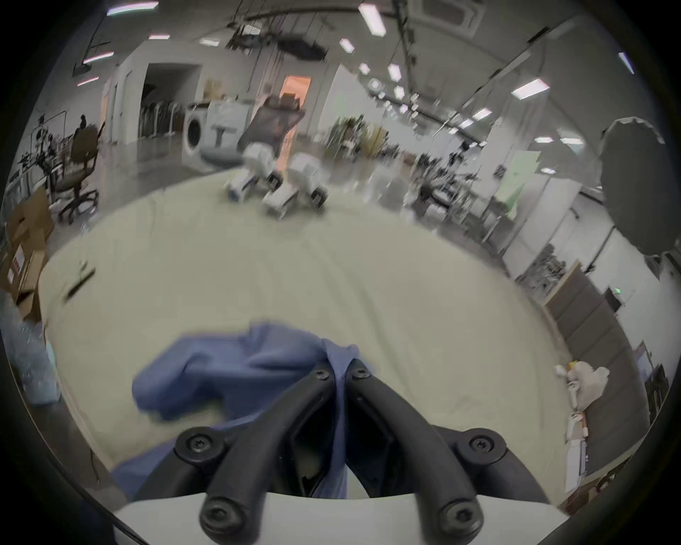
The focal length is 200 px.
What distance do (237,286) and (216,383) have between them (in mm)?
213

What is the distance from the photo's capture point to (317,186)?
2.115 feet

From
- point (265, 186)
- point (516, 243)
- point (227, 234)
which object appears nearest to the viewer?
point (227, 234)

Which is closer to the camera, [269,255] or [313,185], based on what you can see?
[269,255]

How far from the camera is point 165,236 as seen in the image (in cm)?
36.1

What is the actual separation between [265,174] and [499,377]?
940mm

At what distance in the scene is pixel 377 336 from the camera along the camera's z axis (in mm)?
353

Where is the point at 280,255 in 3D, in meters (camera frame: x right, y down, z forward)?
(-0.136, -0.039, 0.439)

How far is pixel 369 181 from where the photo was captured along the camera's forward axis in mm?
3664

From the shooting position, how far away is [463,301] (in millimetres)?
540

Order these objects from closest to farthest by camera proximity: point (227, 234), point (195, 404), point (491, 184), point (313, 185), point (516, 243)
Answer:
1. point (195, 404)
2. point (227, 234)
3. point (313, 185)
4. point (516, 243)
5. point (491, 184)

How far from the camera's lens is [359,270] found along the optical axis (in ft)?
1.598

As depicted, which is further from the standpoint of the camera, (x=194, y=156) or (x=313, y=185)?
(x=194, y=156)

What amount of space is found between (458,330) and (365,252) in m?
0.327

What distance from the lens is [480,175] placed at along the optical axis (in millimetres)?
4086

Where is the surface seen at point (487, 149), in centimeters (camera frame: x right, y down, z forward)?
(389.9, -329.2, 375.7)

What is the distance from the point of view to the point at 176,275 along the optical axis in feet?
0.991

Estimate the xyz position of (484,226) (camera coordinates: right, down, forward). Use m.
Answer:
(3.125, -1.018, 3.597)

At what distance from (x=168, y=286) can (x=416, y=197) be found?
4.353m

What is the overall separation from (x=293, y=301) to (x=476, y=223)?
4.900 m

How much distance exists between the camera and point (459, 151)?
286.2 cm

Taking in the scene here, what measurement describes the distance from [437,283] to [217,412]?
1.970ft

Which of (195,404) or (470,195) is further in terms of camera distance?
(470,195)
